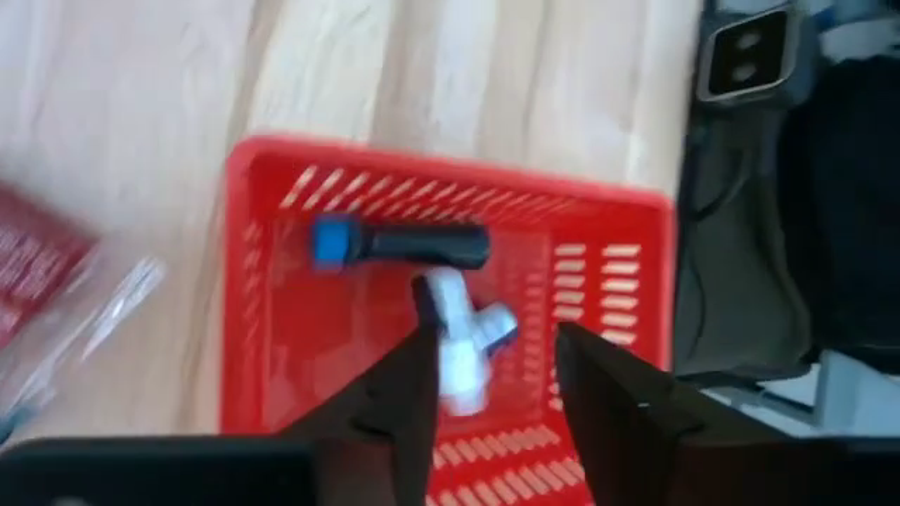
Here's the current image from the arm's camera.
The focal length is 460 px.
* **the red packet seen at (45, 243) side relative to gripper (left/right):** left
